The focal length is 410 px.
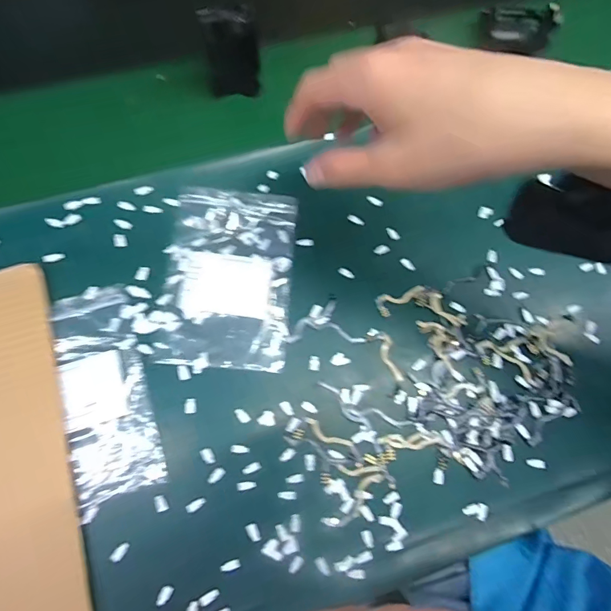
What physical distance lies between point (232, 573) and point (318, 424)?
114mm

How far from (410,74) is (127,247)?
0.25m

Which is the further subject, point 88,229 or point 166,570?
point 88,229

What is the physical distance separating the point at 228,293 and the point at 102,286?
0.330 feet

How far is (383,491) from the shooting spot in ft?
0.98

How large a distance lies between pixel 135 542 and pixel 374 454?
0.18m

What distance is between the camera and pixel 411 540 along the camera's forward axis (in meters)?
0.29

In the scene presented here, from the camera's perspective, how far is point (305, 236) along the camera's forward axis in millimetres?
353

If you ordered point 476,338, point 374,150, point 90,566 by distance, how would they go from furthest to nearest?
1. point 476,338
2. point 90,566
3. point 374,150

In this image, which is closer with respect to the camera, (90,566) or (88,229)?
(90,566)

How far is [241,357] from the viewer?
1.045 ft

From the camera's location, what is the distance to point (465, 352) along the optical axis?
1.087ft

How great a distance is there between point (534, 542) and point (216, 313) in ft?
1.46

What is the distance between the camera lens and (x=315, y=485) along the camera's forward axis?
0.30m

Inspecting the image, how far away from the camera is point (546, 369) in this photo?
33.2cm

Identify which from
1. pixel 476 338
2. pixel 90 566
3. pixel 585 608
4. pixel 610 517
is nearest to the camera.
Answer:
pixel 90 566

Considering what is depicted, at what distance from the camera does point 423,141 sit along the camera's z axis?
0.638 feet

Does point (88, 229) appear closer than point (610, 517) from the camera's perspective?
Yes

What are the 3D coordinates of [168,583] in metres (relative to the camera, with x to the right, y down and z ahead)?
(-0.092, 0.186, 0.274)

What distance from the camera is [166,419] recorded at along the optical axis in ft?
0.99

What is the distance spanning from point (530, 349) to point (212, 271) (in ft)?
0.88

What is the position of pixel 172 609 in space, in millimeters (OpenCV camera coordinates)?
(-87, 199, 268)

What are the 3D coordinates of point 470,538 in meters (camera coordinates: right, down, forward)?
(0.118, 0.167, 0.294)
